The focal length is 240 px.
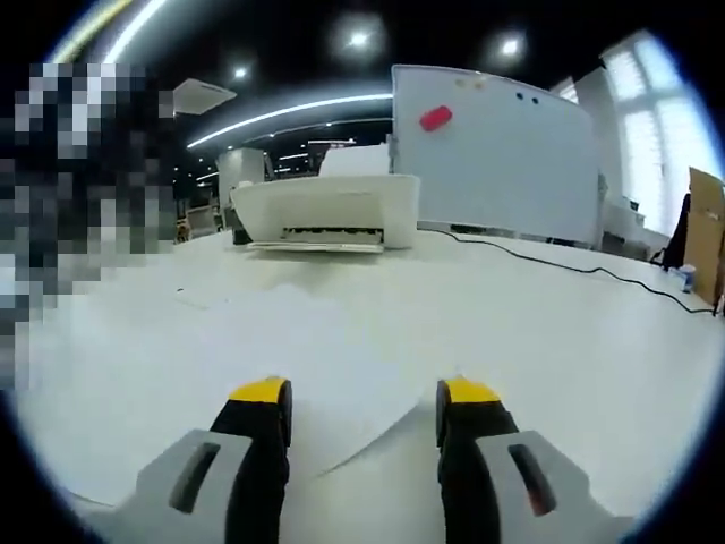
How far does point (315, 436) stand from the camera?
0.096m

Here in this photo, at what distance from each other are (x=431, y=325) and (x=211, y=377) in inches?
7.02

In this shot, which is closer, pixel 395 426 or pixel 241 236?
pixel 395 426

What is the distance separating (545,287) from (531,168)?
632 millimetres

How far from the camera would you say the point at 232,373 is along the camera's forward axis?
134mm

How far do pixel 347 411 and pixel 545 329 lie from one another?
19.0 cm

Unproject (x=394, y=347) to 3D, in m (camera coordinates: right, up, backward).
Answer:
(0.023, -0.053, -0.170)

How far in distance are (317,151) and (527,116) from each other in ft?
8.401

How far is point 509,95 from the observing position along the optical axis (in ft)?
1.800

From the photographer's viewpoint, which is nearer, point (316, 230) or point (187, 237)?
point (316, 230)

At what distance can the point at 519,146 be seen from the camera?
24.08 inches

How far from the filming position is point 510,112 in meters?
0.574

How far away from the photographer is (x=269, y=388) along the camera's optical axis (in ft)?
0.305

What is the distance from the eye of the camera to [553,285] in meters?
0.274

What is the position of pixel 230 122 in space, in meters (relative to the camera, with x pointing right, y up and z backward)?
(-2.519, 2.896, -3.320)

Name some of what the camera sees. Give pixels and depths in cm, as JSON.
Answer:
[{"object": "flat sheet", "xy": [340, 374], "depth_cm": 14.2}, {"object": "printer", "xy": [326, 211], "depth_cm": 49.4}]

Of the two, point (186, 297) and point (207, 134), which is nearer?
point (186, 297)

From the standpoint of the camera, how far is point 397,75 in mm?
609
